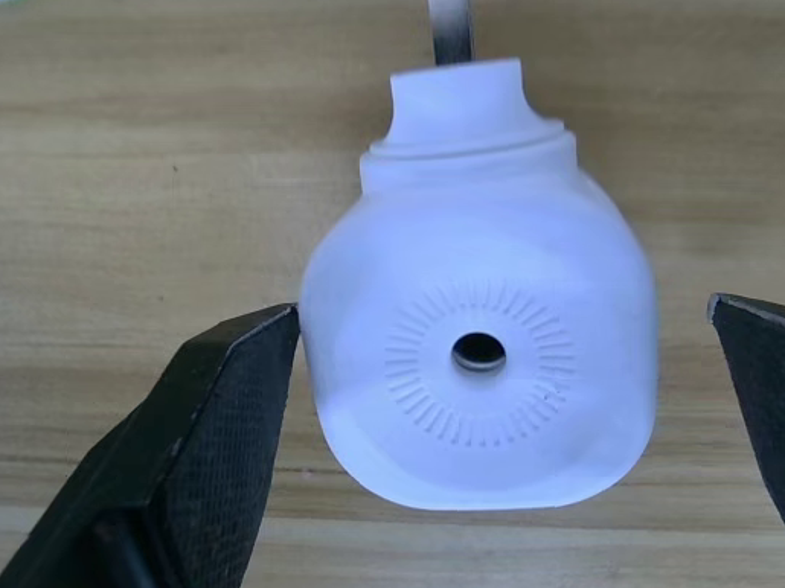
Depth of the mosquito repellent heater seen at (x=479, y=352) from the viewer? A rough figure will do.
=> About 0.10 metres.
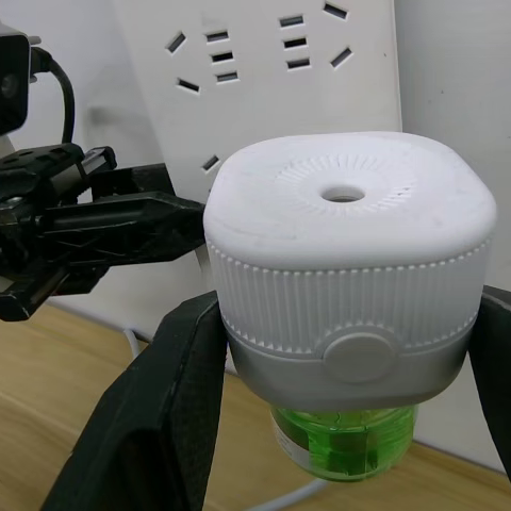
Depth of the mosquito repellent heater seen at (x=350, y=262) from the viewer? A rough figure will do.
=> About 0.07 metres.
